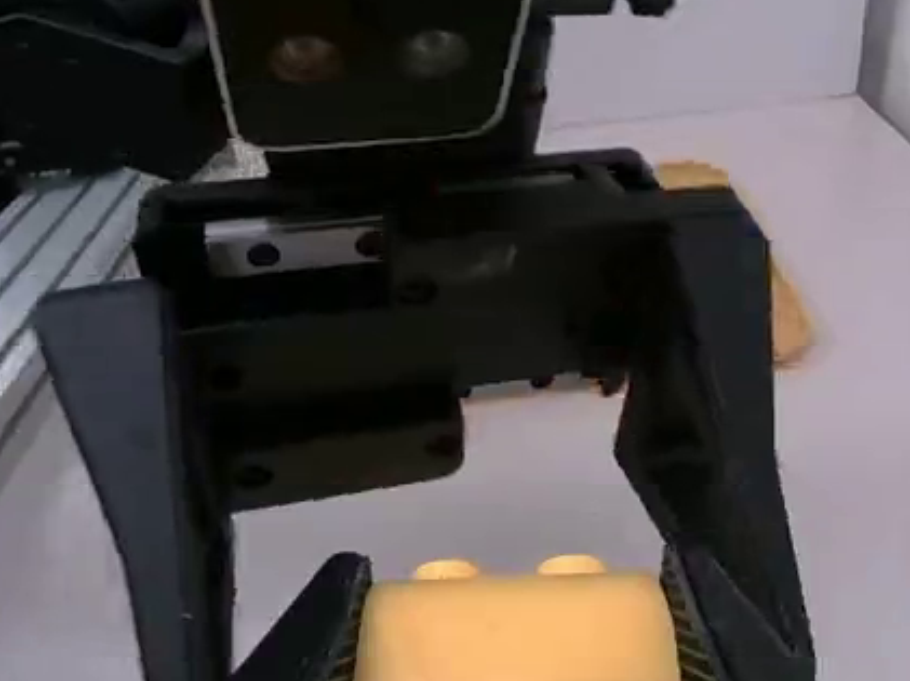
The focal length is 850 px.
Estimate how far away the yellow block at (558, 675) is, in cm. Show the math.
True size: about 3.1 cm
Endpoints: (355, 675), (679, 675)
Size in pixels = 679 - 355 = 324 px
Depth = focal length * true size / size in pixels = 850 * 3.1 / 324 = 8.1 cm
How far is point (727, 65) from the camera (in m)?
0.825
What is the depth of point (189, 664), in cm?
10.9
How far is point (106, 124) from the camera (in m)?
0.213
